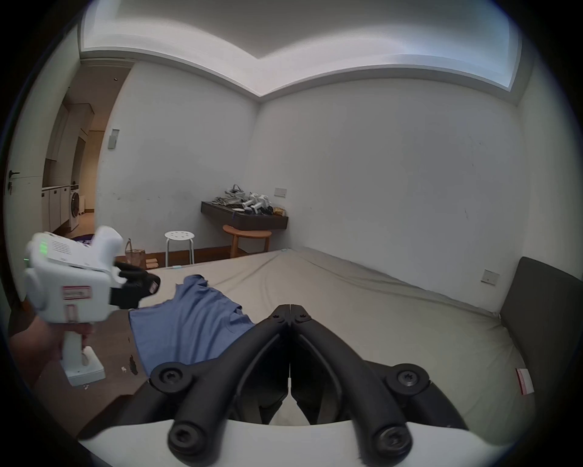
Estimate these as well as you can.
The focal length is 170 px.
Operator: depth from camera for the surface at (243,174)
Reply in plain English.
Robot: It's 230 centimeters away.
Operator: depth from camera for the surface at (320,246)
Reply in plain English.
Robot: It's 163 centimeters away.
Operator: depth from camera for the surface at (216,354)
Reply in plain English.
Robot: It's 39 centimeters away.
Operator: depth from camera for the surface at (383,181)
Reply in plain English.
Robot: It's 124 centimeters away.
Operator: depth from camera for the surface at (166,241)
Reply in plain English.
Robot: It's 133 centimeters away.
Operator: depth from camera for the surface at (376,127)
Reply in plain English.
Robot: It's 121 centimeters away.
